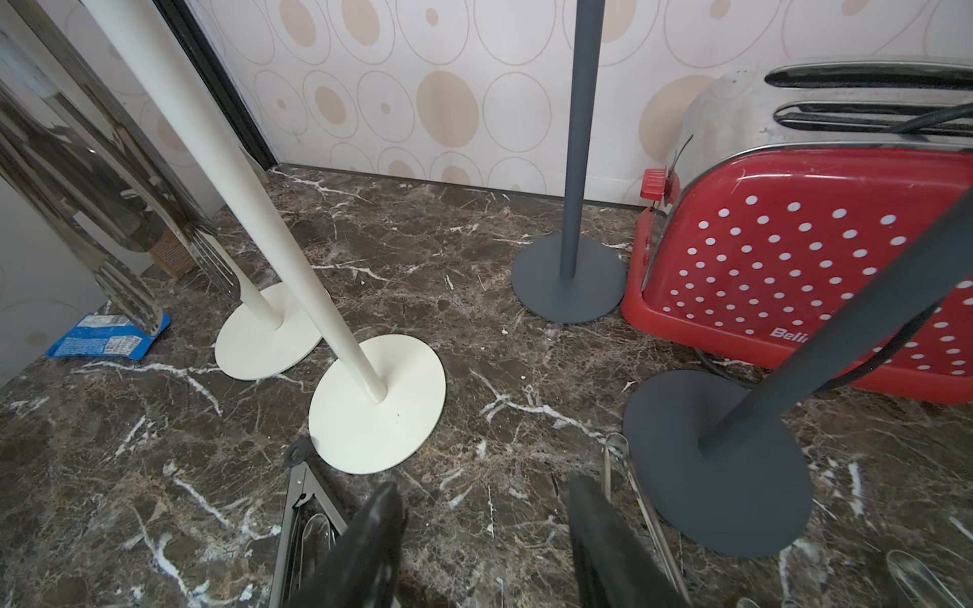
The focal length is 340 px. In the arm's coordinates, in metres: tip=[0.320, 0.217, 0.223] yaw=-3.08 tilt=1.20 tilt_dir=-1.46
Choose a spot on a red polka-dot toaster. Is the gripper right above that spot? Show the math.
Red polka-dot toaster: pixel (795, 197)
Spot straight below the gripper: (518, 581)
Error right in the image ~ 0.195 m
Error up in the image ~ 0.169 m
Image right, in the arm's axes = (cos(yaw), sin(yaw)) = (cos(-3.08), sin(-3.08)) = (-0.998, -0.062)
Image up, in the arm's axes = (-sin(yaw), cos(yaw)) = (0.062, -0.998)
Move = error right * image right + error up * image up = 0.195 * (-0.998, -0.062) + 0.169 * (0.062, -0.998) = (-0.184, -0.181) m
Target = tip + move = (0.320, 0.217) + (-0.184, -0.181) = (0.136, 0.036) m
Distance to move = sqrt((-0.184)**2 + (-0.181)**2) = 0.258 m
Lined up (within 0.02 m)? 0.258 >= 0.02, so no
